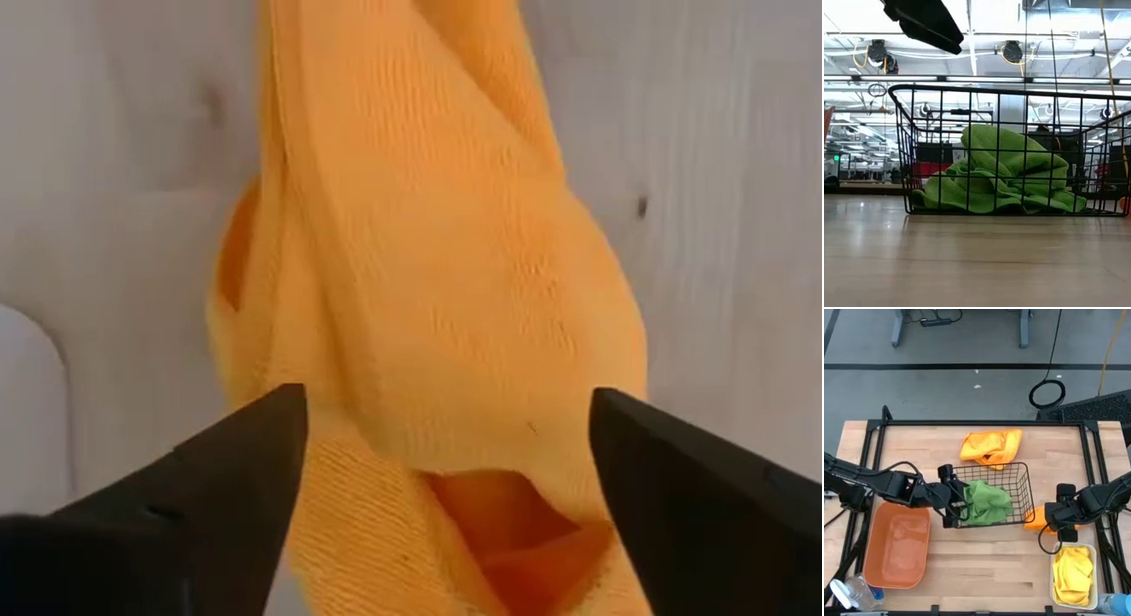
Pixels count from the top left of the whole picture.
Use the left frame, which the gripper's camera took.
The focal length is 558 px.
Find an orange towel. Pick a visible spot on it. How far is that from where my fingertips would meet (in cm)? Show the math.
Where the fingertips would meet: pixel (455, 403), depth ≈ 10.9 cm
Orange towel: pixel (433, 326), depth ≈ 11.2 cm
Ahead = object depth - fingertip depth = 11.2 - 10.9 = 0.3 cm
Right of the fingertips ≈ -0.4 cm
Down from the fingertips ≈ -1.5 cm
Straight-line distance = √(ahead² + right² + down²) = √(0.3² + (-0.4)² + (-1.5)²) = 1.6 cm
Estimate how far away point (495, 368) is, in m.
0.12
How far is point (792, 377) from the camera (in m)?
0.19
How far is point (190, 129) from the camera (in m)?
0.15
